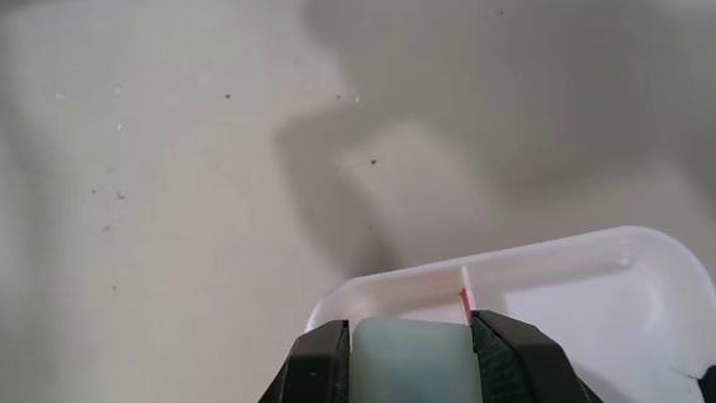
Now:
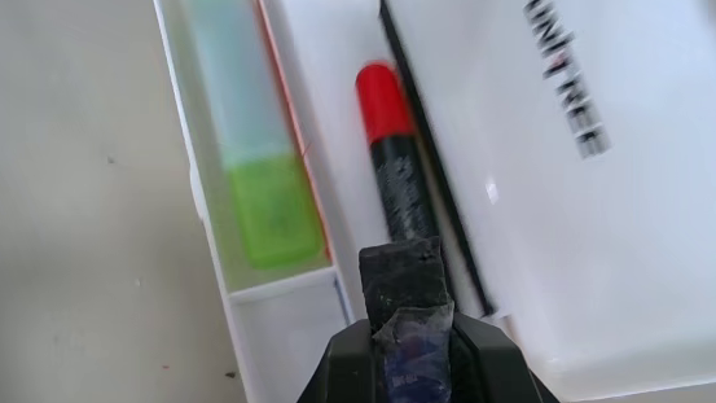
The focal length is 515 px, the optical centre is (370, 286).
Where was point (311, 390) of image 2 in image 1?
on the gripper
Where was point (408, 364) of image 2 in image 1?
moved
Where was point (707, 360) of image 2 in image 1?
out of view
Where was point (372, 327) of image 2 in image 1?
on the gripper
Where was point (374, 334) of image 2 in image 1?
on the gripper
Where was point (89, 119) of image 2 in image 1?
out of view
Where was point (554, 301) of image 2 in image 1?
out of view
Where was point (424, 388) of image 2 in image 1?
moved
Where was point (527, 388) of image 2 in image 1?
on the gripper
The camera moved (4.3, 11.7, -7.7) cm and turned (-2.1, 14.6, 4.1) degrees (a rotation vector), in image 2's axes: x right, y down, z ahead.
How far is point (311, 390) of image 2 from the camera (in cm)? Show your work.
Match in image 1: it moves with the camera, so can't triangulate
Depth by eye ≈ 7.2 cm
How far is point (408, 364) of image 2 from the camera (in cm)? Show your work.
Match in image 1: it moved, so can't triangulate
Depth by eye ≈ 8.8 cm
